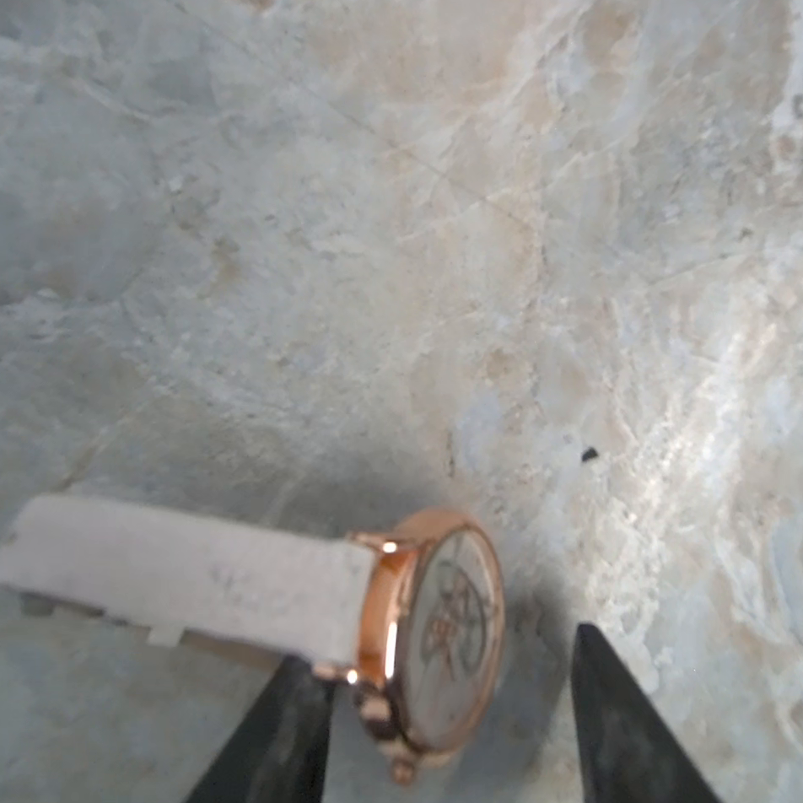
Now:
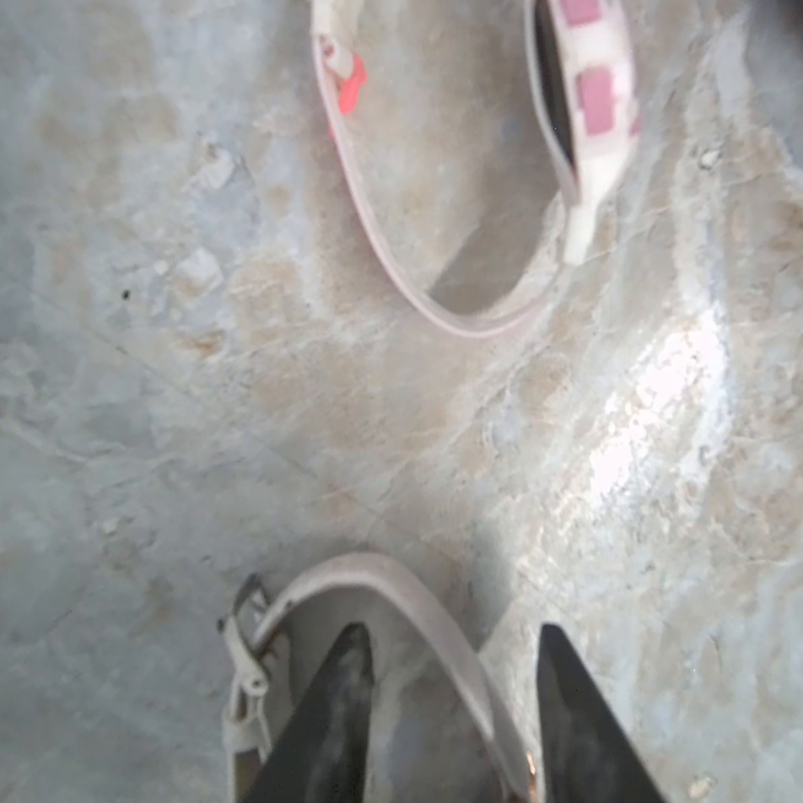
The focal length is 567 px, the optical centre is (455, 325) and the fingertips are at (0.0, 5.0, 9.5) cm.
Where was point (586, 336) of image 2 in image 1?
out of view
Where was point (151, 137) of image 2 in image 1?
out of view
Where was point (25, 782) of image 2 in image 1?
[105, 447]
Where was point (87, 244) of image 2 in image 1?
out of view
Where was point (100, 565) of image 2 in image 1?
[168, 224]
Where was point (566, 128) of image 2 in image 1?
out of view
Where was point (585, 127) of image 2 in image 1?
out of view
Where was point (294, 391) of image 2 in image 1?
[348, 44]
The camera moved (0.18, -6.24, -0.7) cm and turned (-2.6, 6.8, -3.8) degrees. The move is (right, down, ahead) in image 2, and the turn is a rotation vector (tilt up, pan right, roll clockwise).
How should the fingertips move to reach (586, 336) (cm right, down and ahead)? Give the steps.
In image 1: out of view, so can't triangulate
Depth ≈ 10.9 cm
Right of the camera = (x - centre x) · depth / focal length = (586 - 455) · 10.9 / 567 = 2.5 cm
Down from the camera = (y - centre y) · depth / focal length = (336 - 325) · 10.9 / 567 = 0.2 cm
From the fingertips = (right, down, depth) - fingertips = (2.5, 0.2, 10.9) - (0.0, 5.0, 9.5) = (2.5, -4.8, 1.4) cm
Would the fingertips close on that exact spot? no
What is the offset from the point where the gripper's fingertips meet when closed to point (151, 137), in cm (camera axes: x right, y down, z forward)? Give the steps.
In image 1: out of view, so can't triangulate
Depth ≈ 9.4 cm
Right of the camera ≈ -5.1 cm
Down from the camera ≈ -2.9 cm
From the fingertips = (right, down, depth) - fingertips = (-5.1, -2.9, 9.4) - (0.0, 5.0, 9.5) = (-5.1, -7.9, -0.1) cm
Would the fingertips close on that exact spot? no
